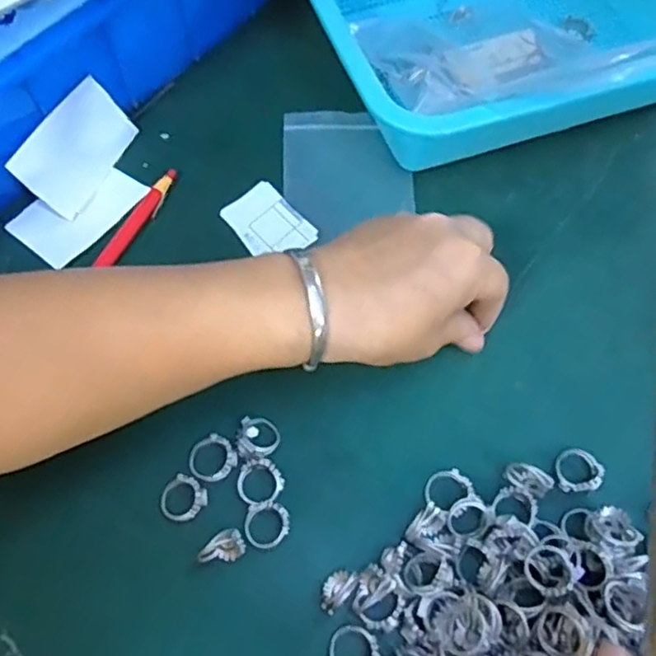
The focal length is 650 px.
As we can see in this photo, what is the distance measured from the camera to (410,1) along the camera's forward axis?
17.97 inches

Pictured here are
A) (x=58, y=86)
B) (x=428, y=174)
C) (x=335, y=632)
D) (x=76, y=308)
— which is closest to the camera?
(x=76, y=308)

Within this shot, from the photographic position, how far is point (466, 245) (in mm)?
291

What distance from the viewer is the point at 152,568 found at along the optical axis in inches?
12.23

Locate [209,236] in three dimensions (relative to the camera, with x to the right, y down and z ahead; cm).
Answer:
(-7.1, -5.5, 39.1)

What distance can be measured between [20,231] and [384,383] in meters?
0.23

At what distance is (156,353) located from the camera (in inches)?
10.25

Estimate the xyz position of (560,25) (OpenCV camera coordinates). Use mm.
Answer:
(160, -208, 450)

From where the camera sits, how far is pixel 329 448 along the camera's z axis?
334mm

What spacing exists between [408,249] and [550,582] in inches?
6.39

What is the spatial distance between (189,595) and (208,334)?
13.0 cm

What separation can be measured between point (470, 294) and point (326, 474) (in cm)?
11.5

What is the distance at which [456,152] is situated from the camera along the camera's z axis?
410 mm

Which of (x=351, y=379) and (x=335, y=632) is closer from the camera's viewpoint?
(x=335, y=632)

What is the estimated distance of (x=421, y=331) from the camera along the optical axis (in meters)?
0.29

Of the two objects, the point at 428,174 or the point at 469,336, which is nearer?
the point at 469,336

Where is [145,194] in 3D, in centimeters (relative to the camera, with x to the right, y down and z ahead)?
(-10.9, -8.0, 38.9)

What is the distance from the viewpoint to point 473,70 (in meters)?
0.44

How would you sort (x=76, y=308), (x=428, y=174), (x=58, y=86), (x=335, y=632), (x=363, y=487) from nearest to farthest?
(x=76, y=308), (x=335, y=632), (x=363, y=487), (x=58, y=86), (x=428, y=174)

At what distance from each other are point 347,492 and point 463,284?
4.71 inches

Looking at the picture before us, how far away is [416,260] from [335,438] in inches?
4.18

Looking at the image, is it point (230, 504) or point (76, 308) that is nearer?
point (76, 308)

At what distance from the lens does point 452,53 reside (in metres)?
0.44
